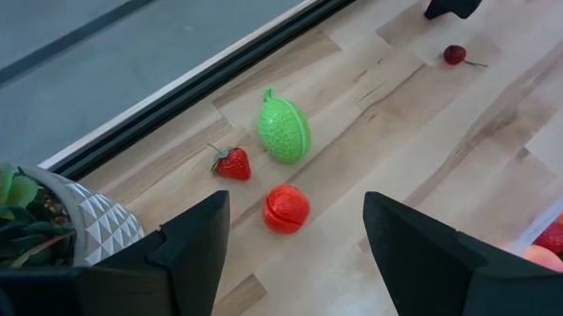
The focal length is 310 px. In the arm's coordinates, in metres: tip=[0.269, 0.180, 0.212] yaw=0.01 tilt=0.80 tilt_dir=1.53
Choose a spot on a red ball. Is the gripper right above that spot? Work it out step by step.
Red ball: at (286, 209)
Spot straight below the gripper: (272, 265)
Gap right in the picture ≈ 0.011 m
Gap up in the picture ≈ 0.043 m
Picture right, in the arm's axes = (cos(yaw), sin(yaw)) = (cos(0.01), sin(0.01)) = (1.000, 0.010)
Picture up, in the arm's axes = (-sin(yaw), cos(yaw)) = (-0.010, 1.000)
Move = gap right * picture right + gap up * picture up = 0.011 * (1.000, 0.010) + 0.043 * (-0.010, 1.000) = (0.011, 0.043) m
New position = tip + move = (0.269, 0.180) + (0.011, 0.043) = (0.280, 0.223) m
Length of the move = sqrt(0.011^2 + 0.043^2) = 0.044 m
Lined up (within 0.02 m)? 0.044 >= 0.02, so no
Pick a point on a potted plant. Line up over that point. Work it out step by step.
Potted plant: at (17, 213)
Spot straight below the gripper: (272, 265)
Gap right in the picture ≈ -0.140 m
Gap up in the picture ≈ 0.010 m
Picture right, in the arm's axes = (cos(yaw), sin(yaw)) = (cos(0.01), sin(0.01)) = (1.000, 0.010)
Picture up, in the arm's axes = (-sin(yaw), cos(yaw)) = (-0.010, 1.000)
Move = gap right * picture right + gap up * picture up = -0.140 * (1.000, 0.010) + 0.010 * (-0.010, 1.000) = (-0.140, 0.009) m
New position = tip + move = (0.269, 0.180) + (-0.140, 0.009) = (0.129, 0.189) m
Length of the move = sqrt((-0.140)^2 + 0.009^2) = 0.140 m
Already lined up (within 0.02 m)? 0.140 >= 0.02, so no
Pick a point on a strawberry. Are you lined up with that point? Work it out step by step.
Strawberry: at (232, 162)
Spot straight below the gripper: (272, 265)
Gap right in the picture ≈ -0.040 m
Gap up in the picture ≈ 0.091 m
Picture right, in the arm's axes = (cos(yaw), sin(yaw)) = (cos(0.01), sin(0.01)) = (1.000, 0.010)
Picture up, in the arm's axes = (-sin(yaw), cos(yaw)) = (-0.010, 1.000)
Move = gap right * picture right + gap up * picture up = -0.040 * (1.000, 0.010) + 0.091 * (-0.010, 1.000) = (-0.041, 0.091) m
New position = tip + move = (0.269, 0.180) + (-0.041, 0.091) = (0.228, 0.271) m
Length of the move = sqrt((-0.041)^2 + 0.091^2) = 0.100 m
Lined up (within 0.02 m)? 0.100 >= 0.02, so no
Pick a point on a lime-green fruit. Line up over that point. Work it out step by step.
Lime-green fruit: at (282, 131)
Spot straight below the gripper: (272, 265)
Gap right in the picture ≈ 0.009 m
Gap up in the picture ≈ 0.119 m
Picture right, in the arm's axes = (cos(yaw), sin(yaw)) = (cos(0.01), sin(0.01)) = (1.000, 0.010)
Picture up, in the arm's axes = (-sin(yaw), cos(yaw)) = (-0.010, 1.000)
Move = gap right * picture right + gap up * picture up = 0.009 * (1.000, 0.010) + 0.119 * (-0.010, 1.000) = (0.008, 0.119) m
New position = tip + move = (0.269, 0.180) + (0.008, 0.119) = (0.277, 0.299) m
Length of the move = sqrt(0.008^2 + 0.119^2) = 0.119 m
Already lined up (within 0.02 m)? 0.119 >= 0.02, so no
